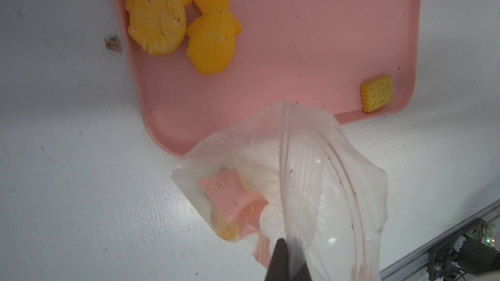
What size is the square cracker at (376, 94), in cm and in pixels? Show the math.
Actual size ≈ 3.7 cm
Endpoints: (374, 77), (379, 108)
Size in the image = √((379 - 374)² + (108 - 77)²) = 31 px
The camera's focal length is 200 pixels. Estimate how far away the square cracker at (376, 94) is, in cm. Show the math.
Distance = focal length × actual size / size in the image = 200 × 3.7 / 31 = 23.9 cm
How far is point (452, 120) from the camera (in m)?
0.359
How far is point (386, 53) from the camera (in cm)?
26.0
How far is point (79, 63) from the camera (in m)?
0.140
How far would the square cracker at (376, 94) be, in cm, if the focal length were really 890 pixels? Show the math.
Distance = focal length × actual size / size in the image = 890 × 3.7 / 31 = 106.2 cm
